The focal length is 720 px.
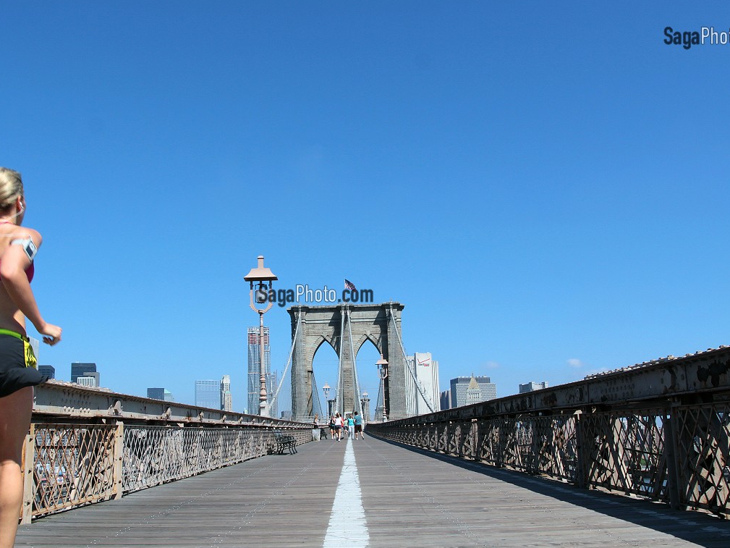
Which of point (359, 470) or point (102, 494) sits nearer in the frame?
point (102, 494)

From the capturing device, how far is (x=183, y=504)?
6.82m

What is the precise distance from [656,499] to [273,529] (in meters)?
3.41

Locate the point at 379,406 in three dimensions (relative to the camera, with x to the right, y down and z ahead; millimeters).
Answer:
(1530, 14500, 78139)

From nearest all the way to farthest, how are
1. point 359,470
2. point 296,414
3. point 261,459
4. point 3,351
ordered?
point 3,351, point 359,470, point 261,459, point 296,414

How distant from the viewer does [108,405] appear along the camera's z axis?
820cm

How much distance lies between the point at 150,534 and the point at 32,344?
231 centimetres

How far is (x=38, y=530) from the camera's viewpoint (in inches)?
197

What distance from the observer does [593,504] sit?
253 inches

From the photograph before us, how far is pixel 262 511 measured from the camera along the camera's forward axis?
20.4 feet

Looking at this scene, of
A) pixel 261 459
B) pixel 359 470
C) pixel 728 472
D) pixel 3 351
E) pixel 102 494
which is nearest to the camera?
pixel 3 351

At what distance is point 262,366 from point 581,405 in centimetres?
2012

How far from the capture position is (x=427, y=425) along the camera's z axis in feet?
74.5

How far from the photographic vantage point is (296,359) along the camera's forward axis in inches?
3075

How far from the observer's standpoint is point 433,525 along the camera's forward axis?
5.31m

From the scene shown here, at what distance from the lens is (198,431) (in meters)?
11.2

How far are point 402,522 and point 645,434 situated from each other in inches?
93.7

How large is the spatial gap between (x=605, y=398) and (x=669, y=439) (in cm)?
144

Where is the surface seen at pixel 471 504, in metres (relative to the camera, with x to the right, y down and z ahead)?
(0.98, 2.14, 6.68)

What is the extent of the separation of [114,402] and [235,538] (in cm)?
428

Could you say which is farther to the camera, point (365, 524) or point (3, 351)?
point (365, 524)

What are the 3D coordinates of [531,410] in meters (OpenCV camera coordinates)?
(2.39, 1.98, 10.50)

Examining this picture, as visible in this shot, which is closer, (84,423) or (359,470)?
(84,423)
